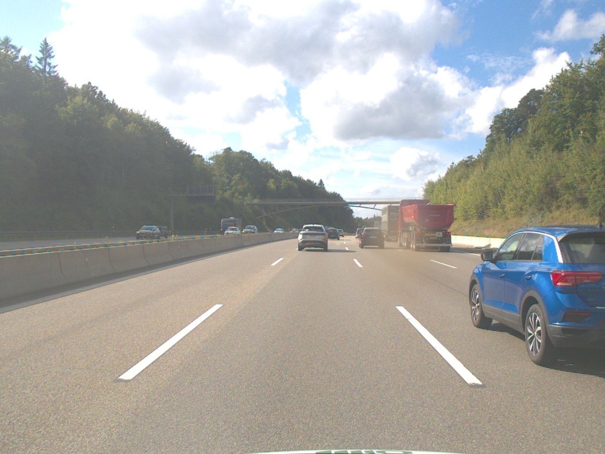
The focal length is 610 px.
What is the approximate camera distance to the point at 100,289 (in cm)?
1461

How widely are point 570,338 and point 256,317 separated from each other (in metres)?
5.47

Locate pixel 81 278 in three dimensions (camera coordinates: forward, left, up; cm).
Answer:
(1614, 572, -126)

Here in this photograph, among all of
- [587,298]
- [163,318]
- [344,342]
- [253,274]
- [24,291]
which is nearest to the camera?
[587,298]

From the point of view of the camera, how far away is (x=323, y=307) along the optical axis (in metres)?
11.8

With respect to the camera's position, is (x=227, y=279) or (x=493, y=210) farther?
(x=493, y=210)

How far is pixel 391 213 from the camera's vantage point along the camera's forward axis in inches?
2683

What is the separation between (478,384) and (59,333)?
593 cm

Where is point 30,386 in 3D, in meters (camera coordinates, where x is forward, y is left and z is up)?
(5.99, 2.60, -1.45)

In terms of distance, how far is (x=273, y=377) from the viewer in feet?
20.8

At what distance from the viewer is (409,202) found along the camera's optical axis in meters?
48.3

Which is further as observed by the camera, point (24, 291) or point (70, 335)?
point (24, 291)

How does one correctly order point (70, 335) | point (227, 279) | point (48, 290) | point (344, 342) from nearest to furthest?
point (344, 342)
point (70, 335)
point (48, 290)
point (227, 279)

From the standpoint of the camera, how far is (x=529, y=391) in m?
5.71

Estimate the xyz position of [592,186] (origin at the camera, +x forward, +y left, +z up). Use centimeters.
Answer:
(4126, -2001, 267)

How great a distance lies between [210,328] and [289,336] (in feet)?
4.38

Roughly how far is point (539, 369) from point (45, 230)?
2739 inches

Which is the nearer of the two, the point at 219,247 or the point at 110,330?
the point at 110,330

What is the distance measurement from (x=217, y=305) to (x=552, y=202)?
4622 cm

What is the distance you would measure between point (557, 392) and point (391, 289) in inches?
369

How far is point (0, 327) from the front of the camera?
9306mm

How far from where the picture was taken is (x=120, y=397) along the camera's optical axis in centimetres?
561

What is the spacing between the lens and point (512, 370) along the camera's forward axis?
661 cm
